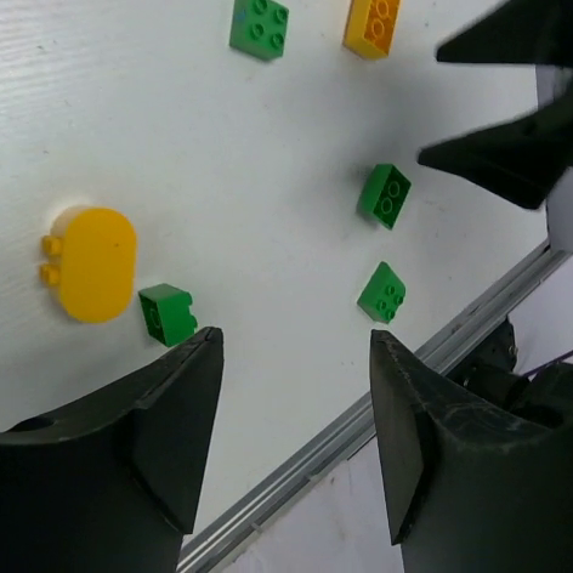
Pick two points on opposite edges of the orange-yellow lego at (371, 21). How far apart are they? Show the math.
Actual span ~ 3.8 cm
Opposite edges: (348, 17), (393, 26)
Span in the image = sqrt((393 - 348)**2 + (26 - 17)**2) = 46 px
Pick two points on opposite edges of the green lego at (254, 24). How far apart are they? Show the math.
Actual span ~ 3.6 cm
Opposite edges: (232, 21), (286, 29)
Span in the image = sqrt((286 - 232)**2 + (29 - 21)**2) = 55 px
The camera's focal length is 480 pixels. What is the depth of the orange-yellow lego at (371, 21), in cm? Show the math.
Depth = focal length * actual span / span in the image = 480 * 3.8 / 46 = 39.7 cm
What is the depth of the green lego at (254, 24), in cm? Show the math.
Depth = focal length * actual span / span in the image = 480 * 3.6 / 55 = 31.4 cm
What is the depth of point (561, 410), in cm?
44.6
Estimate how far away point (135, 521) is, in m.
0.08
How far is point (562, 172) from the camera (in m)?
0.26
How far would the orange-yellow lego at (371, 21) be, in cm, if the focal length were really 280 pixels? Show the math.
Depth = focal length * actual span / span in the image = 280 * 3.8 / 46 = 23.1 cm
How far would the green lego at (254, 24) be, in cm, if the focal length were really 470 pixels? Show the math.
Depth = focal length * actual span / span in the image = 470 * 3.6 / 55 = 30.8 cm
